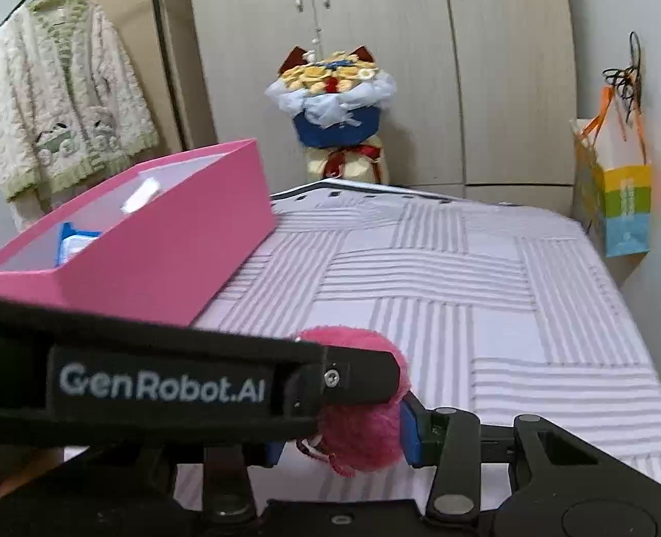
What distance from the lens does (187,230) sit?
30.2 cm

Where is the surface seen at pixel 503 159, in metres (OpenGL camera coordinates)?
(0.487, 0.321, -0.975)

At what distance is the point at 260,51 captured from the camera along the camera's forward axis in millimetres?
939

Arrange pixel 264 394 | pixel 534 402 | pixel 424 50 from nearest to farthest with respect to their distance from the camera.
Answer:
pixel 264 394 < pixel 534 402 < pixel 424 50

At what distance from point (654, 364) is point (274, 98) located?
3.130 feet

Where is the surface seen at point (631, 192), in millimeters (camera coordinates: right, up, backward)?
(537, 156, -516)

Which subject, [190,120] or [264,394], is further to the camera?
[190,120]

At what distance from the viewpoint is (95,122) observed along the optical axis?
0.961 m

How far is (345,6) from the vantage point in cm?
84.7

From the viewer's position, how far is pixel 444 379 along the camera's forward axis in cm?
21.8

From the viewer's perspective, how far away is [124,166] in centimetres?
108.6

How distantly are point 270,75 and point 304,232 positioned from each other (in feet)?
2.437

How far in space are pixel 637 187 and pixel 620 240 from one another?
4.73 inches

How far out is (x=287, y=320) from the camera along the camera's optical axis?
298 millimetres

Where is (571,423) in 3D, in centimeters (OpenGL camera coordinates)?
(13.5, -8.3, -16.7)

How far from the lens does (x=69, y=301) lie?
191 mm

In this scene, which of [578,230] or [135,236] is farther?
[578,230]

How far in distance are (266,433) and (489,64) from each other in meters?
1.078

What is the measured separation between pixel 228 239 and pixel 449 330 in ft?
0.729

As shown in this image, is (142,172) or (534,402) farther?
(142,172)

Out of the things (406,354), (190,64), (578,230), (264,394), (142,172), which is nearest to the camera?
(264,394)

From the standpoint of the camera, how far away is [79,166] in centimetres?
90.8

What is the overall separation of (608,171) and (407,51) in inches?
24.11
